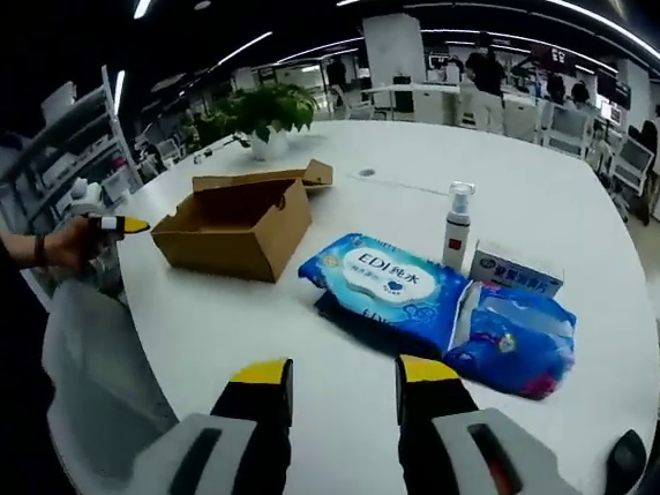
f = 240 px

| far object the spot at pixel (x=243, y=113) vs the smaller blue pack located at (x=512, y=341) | spot at pixel (x=243, y=113) |
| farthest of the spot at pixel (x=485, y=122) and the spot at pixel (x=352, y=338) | spot at pixel (x=485, y=122) |
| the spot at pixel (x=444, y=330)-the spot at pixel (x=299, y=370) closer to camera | spot at pixel (x=444, y=330) |
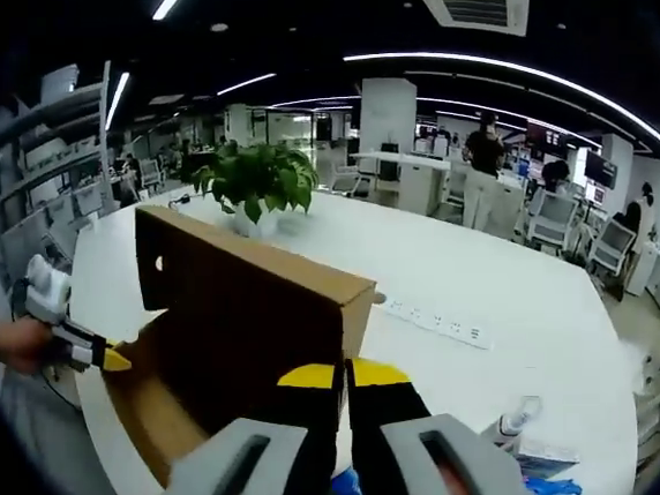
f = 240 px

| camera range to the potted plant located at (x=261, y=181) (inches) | 24.4 |
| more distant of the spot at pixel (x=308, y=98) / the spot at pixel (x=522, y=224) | spot at pixel (x=308, y=98) |
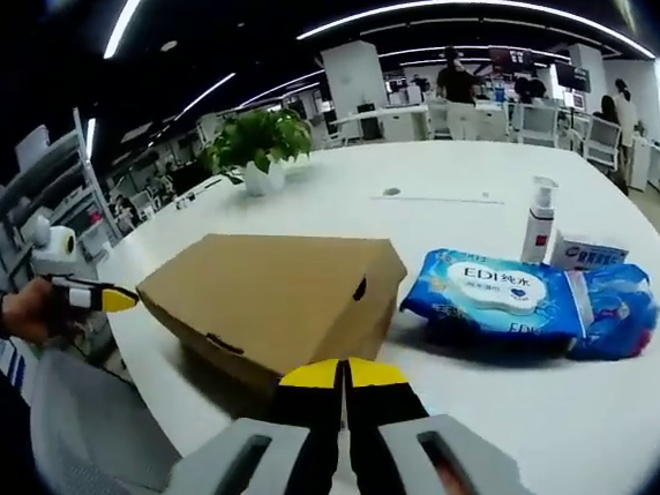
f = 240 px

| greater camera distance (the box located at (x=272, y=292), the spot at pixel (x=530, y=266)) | spot at pixel (x=530, y=266) |
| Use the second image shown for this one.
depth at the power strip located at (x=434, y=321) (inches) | 16.3 |
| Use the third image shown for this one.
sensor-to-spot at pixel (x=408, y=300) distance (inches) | 8.0 |
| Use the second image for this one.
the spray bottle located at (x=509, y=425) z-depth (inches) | 5.5 |
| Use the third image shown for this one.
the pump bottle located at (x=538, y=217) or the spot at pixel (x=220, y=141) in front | pump bottle located at (x=538, y=217) |
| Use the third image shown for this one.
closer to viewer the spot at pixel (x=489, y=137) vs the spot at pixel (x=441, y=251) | spot at pixel (x=441, y=251) |
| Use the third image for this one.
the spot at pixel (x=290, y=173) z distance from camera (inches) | 37.2 |
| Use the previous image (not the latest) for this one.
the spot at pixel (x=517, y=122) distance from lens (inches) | 141.6 |
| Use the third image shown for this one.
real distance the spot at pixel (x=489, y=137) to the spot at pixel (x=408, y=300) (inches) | 115.5 |
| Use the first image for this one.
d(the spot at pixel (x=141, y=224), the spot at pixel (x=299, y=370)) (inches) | 14.9 |
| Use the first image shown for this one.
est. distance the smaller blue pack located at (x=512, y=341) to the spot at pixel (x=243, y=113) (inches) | 33.5 |
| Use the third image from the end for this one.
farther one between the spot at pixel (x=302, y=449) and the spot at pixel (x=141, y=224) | spot at pixel (x=141, y=224) |
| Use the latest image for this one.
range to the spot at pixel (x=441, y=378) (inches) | 7.0 |
